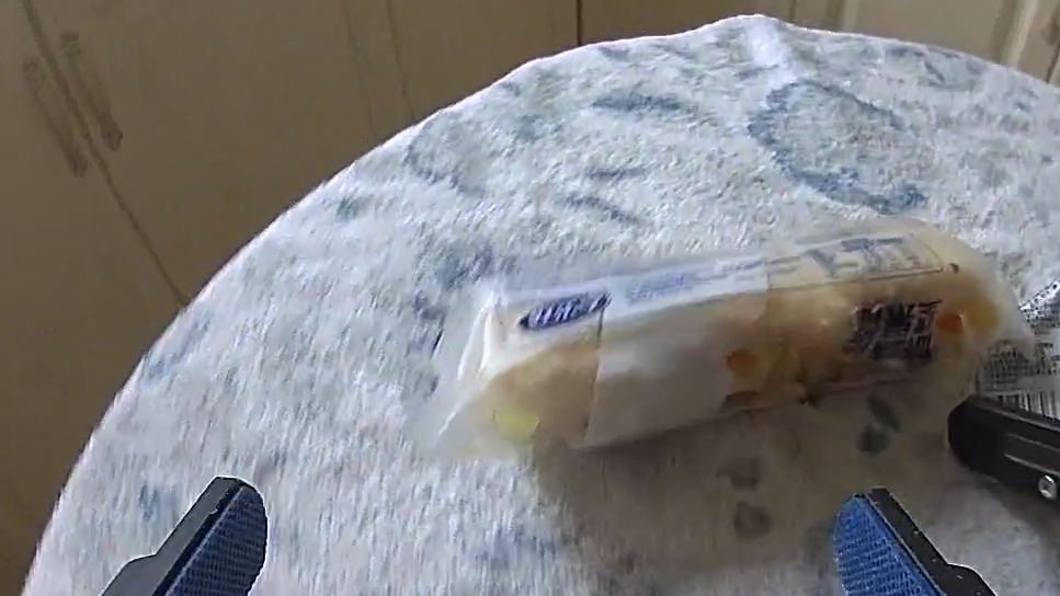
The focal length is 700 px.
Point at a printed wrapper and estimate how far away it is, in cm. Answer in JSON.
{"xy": [589, 362], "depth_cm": 13.2}
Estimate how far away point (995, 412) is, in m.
0.14
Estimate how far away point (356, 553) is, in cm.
14.4
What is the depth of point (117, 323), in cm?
70.8
